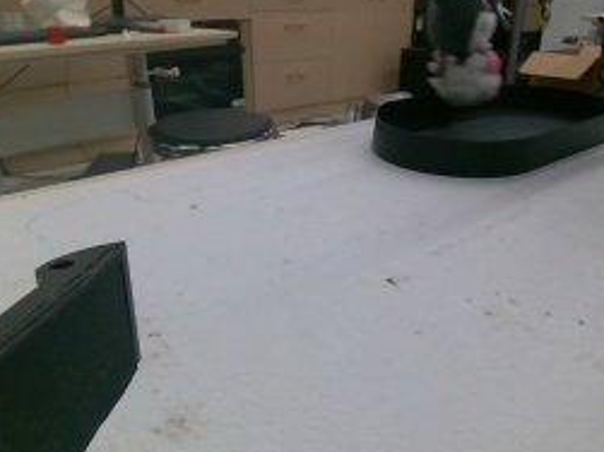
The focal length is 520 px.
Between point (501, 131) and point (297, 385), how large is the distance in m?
0.429

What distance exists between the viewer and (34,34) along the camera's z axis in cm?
138.3

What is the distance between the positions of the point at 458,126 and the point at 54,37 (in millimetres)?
1184

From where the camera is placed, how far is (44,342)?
0.221ft

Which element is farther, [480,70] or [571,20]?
[571,20]

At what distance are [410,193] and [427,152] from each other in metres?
0.050

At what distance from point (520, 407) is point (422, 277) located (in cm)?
9.5

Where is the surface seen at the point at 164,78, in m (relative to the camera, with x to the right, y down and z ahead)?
(-0.654, -0.712, 2.570)

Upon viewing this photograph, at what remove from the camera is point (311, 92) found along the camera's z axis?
10.097 feet

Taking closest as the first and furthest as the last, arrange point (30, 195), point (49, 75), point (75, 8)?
point (30, 195)
point (75, 8)
point (49, 75)

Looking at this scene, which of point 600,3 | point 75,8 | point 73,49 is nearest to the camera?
point 73,49

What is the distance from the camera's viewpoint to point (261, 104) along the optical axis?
292.5 centimetres

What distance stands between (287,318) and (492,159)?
24.0cm

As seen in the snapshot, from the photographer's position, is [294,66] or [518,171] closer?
[518,171]

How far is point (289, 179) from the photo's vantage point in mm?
407

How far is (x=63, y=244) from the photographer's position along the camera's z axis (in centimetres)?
30.8

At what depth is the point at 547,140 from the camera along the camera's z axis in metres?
0.415

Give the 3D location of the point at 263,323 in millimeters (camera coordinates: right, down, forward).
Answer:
(-17, 43, 232)

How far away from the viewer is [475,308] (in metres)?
0.239

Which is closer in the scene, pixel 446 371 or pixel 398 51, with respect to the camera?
pixel 446 371

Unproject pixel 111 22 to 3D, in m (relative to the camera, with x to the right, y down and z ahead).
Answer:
(-0.601, -0.647, 1.709)

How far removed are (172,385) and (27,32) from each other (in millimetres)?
1510

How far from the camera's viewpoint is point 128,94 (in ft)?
6.483
